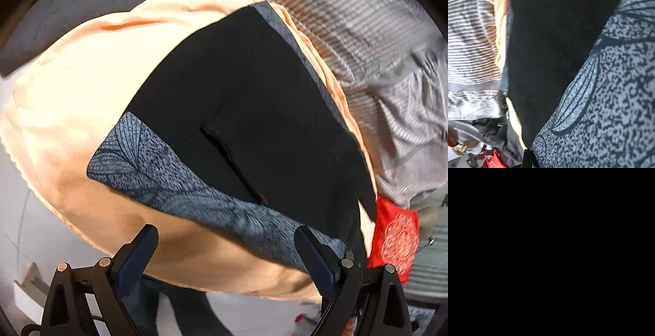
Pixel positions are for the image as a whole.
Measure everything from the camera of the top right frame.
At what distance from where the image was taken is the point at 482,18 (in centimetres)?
32.4

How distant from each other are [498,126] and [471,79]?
1.429 feet

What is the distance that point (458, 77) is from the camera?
480 mm

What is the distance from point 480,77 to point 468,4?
0.948 feet

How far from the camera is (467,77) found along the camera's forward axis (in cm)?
48.2

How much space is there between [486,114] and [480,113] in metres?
0.034

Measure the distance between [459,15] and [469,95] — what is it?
0.384 m

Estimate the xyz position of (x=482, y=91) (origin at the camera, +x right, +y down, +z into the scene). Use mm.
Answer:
(-284, 22, 571)

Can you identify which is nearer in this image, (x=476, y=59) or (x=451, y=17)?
(x=451, y=17)

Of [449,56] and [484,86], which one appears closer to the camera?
[449,56]

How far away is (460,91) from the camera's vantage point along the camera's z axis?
55.1 centimetres

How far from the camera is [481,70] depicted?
479 millimetres

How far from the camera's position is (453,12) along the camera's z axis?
0.286 meters

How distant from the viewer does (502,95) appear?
24.65 inches

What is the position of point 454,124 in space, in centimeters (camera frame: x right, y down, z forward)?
(-61.5, 22.9, 77.8)

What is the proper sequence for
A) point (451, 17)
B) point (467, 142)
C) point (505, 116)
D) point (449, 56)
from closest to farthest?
point (451, 17)
point (449, 56)
point (505, 116)
point (467, 142)

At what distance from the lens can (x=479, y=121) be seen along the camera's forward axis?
2.539 feet

